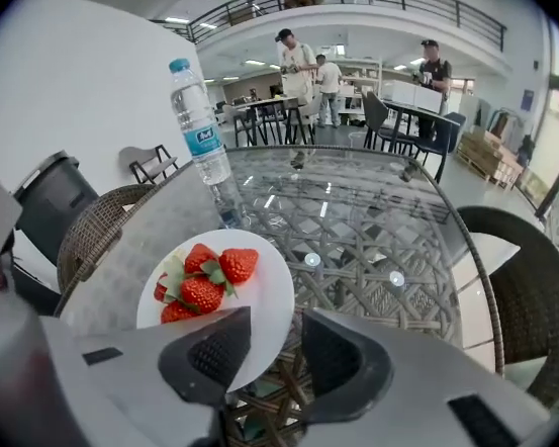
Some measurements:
**In this picture, how far from the camera is point <293, 130>?**
In this image, the depth of point <293, 130> is roughly 2.04 m.

**distance from point <289, 231> to point <356, 224>?**
Point <356, 224> lies at a distance from point <289, 231> of about 0.08 m.

**how far away is point <322, 126> from the camera in this shot**
The distance between the camera and point <322, 126> comes out to 2.90 m.

